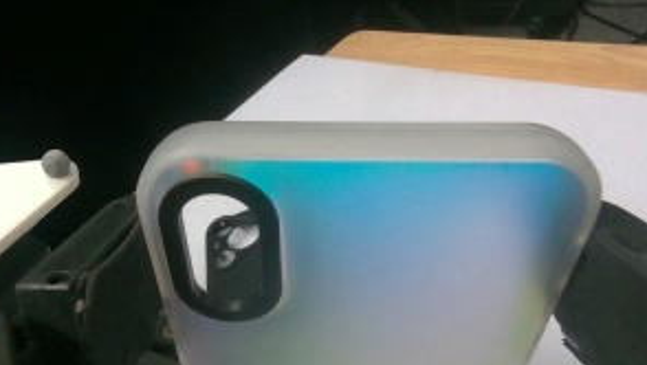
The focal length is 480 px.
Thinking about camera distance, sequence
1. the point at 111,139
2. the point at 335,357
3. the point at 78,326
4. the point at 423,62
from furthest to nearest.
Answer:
the point at 111,139
the point at 423,62
the point at 335,357
the point at 78,326

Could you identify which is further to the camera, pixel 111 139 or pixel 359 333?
pixel 111 139

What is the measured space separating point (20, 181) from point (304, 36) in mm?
1470

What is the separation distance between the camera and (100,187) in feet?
3.56

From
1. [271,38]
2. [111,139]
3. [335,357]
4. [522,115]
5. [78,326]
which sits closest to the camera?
[78,326]

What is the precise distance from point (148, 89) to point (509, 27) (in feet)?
3.83

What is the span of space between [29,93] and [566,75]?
936 mm

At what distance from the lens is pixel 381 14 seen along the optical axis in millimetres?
1547

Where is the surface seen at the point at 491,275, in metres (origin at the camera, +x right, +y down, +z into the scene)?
(0.027, 0.015, 0.077)

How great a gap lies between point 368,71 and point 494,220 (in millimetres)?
471

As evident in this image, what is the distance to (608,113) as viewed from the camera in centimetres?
35.9

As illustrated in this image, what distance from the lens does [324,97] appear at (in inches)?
20.24

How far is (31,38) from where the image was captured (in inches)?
35.29

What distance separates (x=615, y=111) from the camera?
359 millimetres

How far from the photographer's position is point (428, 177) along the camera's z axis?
0.07 m

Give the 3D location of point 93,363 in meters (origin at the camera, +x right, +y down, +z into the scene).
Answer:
(-0.033, 0.026, 0.066)

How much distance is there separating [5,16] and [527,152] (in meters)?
1.03

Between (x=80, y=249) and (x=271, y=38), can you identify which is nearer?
(x=80, y=249)

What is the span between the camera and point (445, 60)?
1.706 ft

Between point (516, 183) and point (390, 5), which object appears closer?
point (516, 183)

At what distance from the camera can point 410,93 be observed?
46.5cm

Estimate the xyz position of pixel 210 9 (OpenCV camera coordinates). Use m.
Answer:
(-0.293, -0.446, 1.228)
